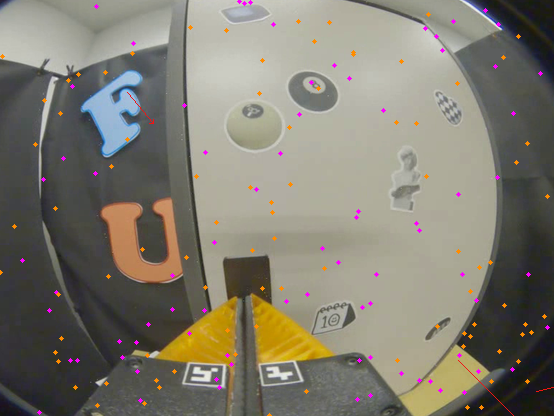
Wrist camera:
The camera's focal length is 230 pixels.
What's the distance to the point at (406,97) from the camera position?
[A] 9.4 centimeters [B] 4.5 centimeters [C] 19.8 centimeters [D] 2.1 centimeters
C
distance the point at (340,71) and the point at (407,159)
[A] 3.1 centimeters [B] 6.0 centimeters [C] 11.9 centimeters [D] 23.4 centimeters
C
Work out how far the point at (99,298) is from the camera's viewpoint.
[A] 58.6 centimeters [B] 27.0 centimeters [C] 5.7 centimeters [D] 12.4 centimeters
A
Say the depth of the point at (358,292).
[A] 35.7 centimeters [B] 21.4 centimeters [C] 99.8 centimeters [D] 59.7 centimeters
B
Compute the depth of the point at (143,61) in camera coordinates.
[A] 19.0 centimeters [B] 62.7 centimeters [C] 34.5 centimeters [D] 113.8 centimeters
B
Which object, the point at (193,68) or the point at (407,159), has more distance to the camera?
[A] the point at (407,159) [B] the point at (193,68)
A
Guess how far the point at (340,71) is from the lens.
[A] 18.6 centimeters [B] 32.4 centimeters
A
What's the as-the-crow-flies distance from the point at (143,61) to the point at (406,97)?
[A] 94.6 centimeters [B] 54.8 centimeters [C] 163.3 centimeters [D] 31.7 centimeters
A
